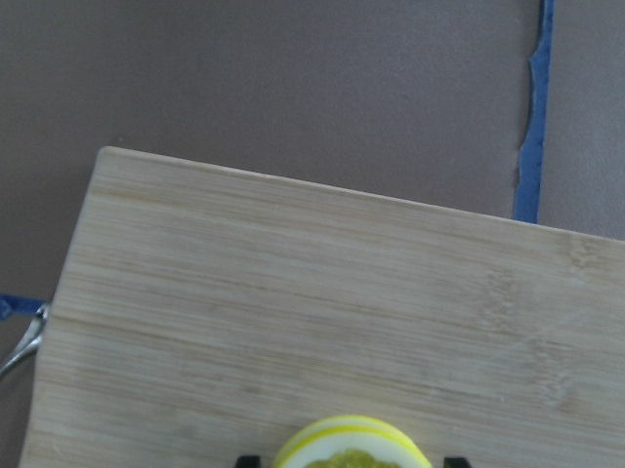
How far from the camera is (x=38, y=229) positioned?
0.181 m

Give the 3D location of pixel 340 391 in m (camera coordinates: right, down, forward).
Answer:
(0.009, 0.057, 0.161)

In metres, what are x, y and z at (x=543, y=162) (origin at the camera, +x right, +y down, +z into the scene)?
(0.098, -0.030, 0.193)

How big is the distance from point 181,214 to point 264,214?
0.103 feet

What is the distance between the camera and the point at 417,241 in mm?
172

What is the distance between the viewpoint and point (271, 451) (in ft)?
0.516

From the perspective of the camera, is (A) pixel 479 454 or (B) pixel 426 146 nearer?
(A) pixel 479 454

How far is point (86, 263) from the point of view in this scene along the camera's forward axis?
0.548 feet

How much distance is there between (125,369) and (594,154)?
20.7 centimetres

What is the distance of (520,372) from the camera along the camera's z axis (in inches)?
6.45

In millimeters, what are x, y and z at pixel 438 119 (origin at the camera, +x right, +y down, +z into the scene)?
(54, -49, 195)

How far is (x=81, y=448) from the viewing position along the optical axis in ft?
0.510

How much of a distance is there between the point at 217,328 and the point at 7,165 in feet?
0.372

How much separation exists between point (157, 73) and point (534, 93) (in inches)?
6.50

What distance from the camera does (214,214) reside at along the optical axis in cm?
17.2

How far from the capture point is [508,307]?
16.8 cm

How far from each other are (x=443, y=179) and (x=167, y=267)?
0.117m

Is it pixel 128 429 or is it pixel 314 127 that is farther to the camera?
pixel 314 127

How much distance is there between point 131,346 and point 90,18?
0.479ft

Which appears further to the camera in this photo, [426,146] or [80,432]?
[426,146]

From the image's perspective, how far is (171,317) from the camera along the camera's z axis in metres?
0.164
